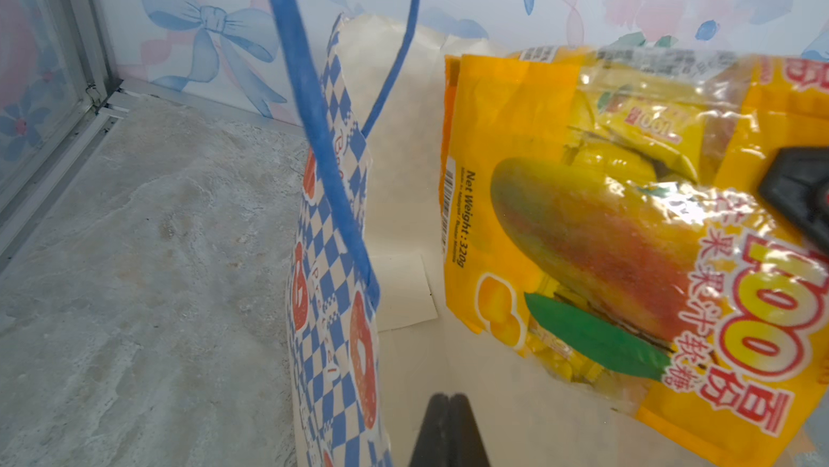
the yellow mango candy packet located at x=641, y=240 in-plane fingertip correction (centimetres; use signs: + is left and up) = -6.5, +2.2
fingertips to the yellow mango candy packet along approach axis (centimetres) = 4.3
